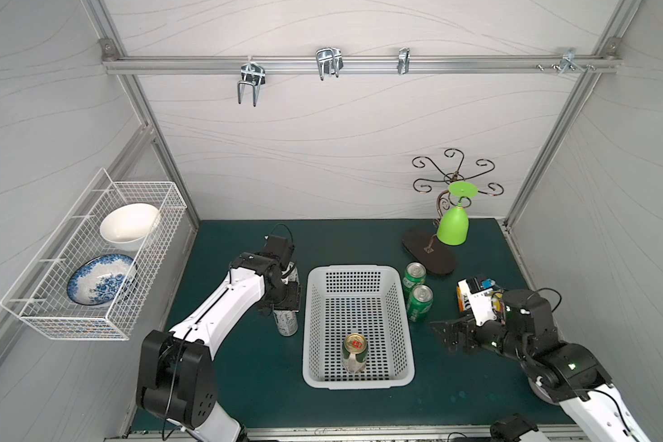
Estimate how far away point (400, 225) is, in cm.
127.5
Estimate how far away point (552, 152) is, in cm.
103.1
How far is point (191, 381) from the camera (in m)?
0.439
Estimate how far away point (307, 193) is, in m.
1.174
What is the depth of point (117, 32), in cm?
79.1
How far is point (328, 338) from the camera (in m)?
0.940
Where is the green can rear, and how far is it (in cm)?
(415, 273), 96.1 cm
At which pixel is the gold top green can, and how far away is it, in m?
(355, 347), 0.808 m
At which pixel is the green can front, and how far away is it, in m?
(421, 296), 0.910 m
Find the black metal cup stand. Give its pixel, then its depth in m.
(436, 254), 1.139 m
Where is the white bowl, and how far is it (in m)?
(128, 219), 0.730 m
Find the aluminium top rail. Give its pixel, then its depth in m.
(550, 62), 0.819 m
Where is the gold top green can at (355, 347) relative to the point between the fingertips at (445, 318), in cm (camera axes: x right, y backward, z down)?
-19.6, -7.8, 8.5
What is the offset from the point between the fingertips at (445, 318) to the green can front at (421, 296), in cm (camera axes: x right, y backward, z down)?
-1.0, -18.1, -2.4
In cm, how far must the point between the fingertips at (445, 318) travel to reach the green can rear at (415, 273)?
24.6
